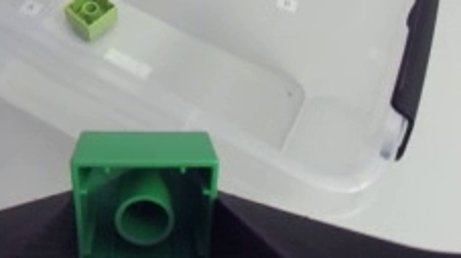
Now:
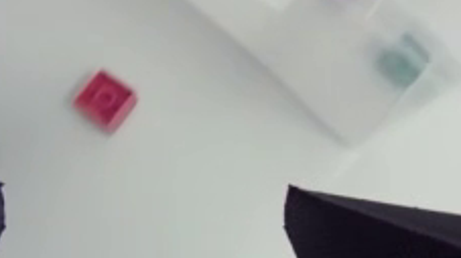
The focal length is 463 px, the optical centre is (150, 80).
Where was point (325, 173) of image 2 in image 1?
out of view
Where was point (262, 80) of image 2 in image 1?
hidden
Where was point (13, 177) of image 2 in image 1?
out of view
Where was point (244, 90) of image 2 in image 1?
hidden
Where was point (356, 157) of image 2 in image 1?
hidden
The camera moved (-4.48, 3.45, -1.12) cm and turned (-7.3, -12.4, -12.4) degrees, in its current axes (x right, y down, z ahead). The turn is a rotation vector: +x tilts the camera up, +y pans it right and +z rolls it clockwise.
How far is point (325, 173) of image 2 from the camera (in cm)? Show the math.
In image 1: out of view, so can't triangulate
Depth ~ 30.6 cm
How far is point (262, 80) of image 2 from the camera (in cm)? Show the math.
In image 1: hidden, so can't triangulate
Depth ~ 34.0 cm
